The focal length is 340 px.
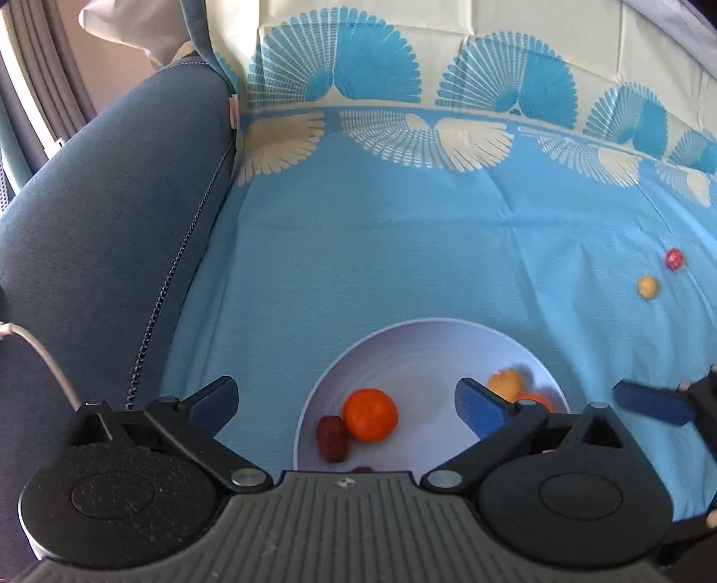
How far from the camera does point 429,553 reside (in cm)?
3.8

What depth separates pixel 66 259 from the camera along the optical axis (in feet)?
0.536

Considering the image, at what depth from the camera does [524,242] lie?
0.320m

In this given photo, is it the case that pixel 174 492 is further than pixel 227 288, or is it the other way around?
pixel 227 288

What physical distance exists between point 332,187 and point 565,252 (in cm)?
28.1

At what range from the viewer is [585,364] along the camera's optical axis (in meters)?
0.232

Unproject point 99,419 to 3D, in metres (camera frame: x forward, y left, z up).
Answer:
(0.071, 0.071, -0.034)

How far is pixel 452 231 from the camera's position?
0.333 meters

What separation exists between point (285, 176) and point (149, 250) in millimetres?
217

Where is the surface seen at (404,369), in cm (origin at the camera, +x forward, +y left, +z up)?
(23.8, -4.1, -5.1)

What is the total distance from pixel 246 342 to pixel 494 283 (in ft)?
0.748

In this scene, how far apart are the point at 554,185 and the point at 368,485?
463 mm

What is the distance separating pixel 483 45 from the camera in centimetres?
36.6

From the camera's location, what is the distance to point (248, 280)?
11.58 inches

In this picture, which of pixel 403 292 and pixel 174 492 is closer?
pixel 174 492

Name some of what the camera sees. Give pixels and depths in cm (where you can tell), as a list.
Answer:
- white plate [403,345]: 24.2 cm
- red date [333,438]: 19.9 cm
- mandarin [370,415]: 20.3 cm
- tan ball [648,286]
- red wrapped fruit [675,259]
- small tan fruit [505,384]: 21.3 cm

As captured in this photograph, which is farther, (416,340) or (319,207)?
(319,207)

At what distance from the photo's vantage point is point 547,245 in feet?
1.038
